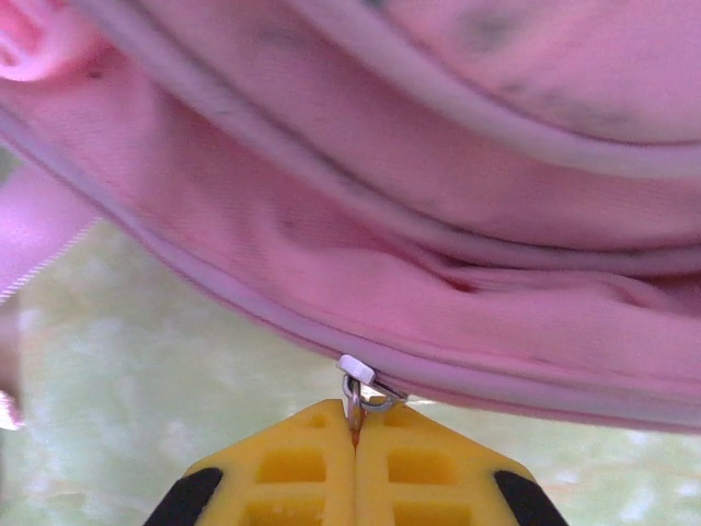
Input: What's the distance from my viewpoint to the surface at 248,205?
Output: 3.3 inches
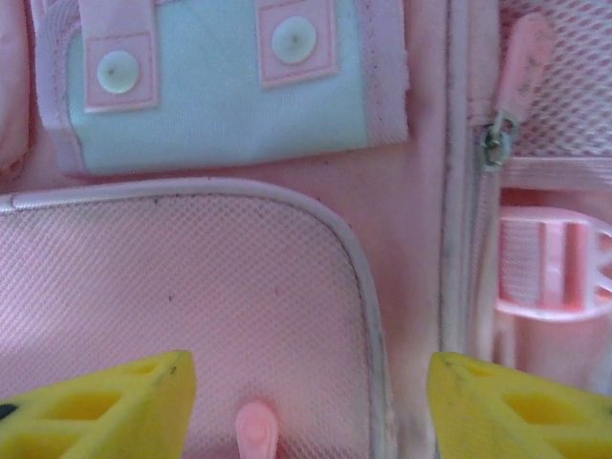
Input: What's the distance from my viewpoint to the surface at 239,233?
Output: 4.4 inches
